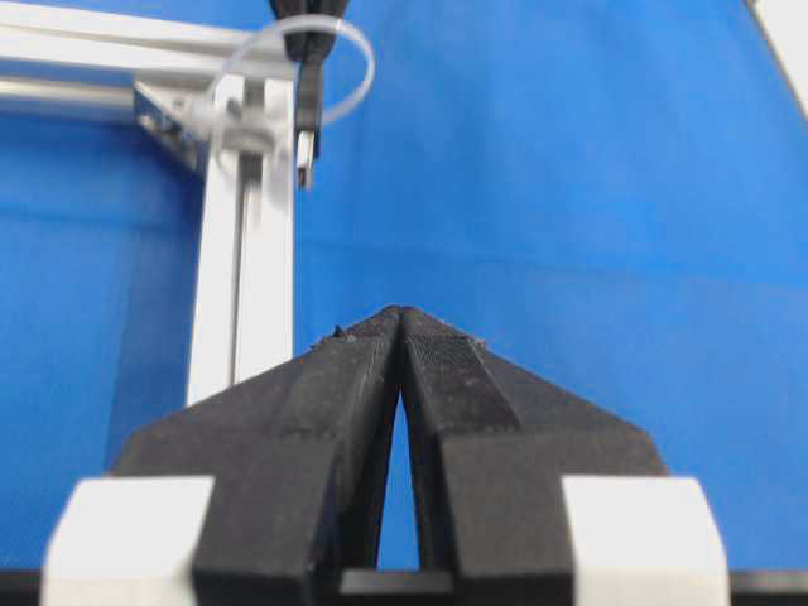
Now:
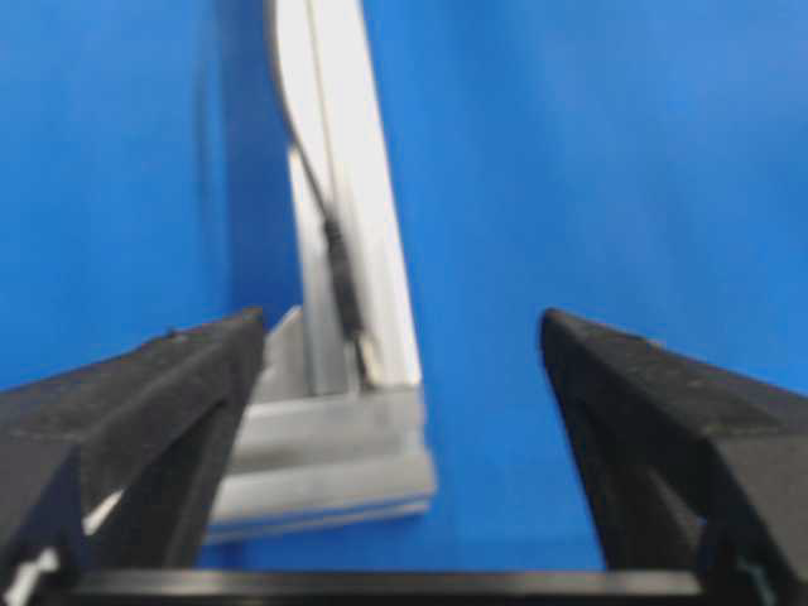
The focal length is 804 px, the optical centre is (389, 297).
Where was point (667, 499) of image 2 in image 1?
on the gripper
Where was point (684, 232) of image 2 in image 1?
out of view
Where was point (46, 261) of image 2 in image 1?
out of view
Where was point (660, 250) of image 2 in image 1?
out of view
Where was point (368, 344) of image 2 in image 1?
out of view
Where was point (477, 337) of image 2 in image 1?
out of view
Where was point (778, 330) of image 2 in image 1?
out of view
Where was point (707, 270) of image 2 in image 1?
out of view
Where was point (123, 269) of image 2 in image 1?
out of view
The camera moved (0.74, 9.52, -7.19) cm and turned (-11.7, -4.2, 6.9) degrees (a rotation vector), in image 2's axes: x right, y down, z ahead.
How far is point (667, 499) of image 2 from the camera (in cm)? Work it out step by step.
In image 1: it moves with the camera, so can't triangulate
Depth ~ 11.3 cm
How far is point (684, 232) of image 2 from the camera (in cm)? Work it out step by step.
In image 1: out of view, so can't triangulate
Depth ~ 29.2 cm
